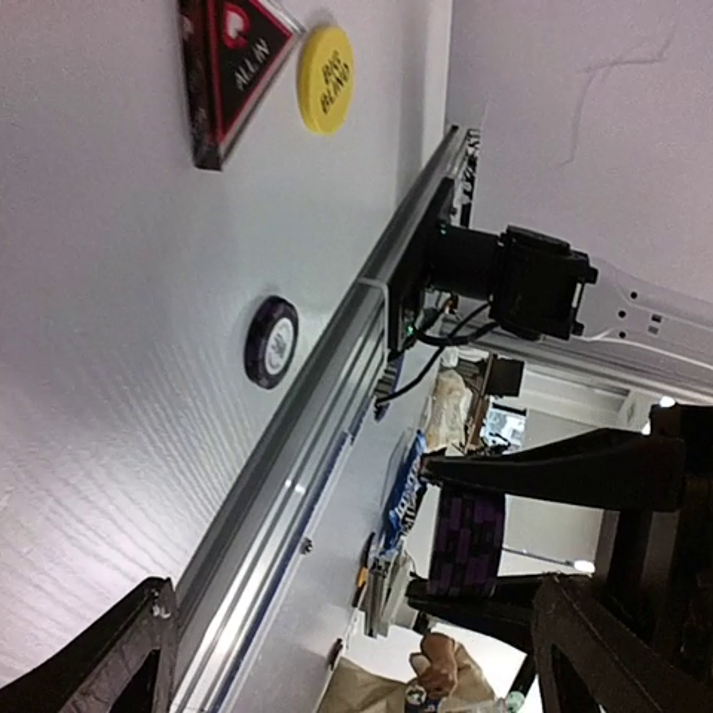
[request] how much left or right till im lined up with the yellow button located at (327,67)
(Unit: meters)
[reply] 0.013 m to the left, roughly.
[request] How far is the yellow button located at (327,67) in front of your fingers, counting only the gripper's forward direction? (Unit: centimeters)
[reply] The yellow button located at (327,67): 16.5 cm.
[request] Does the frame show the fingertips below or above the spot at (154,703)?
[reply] In the frame, the fingertips are above the spot at (154,703).
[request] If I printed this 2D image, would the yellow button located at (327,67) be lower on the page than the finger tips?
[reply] No.
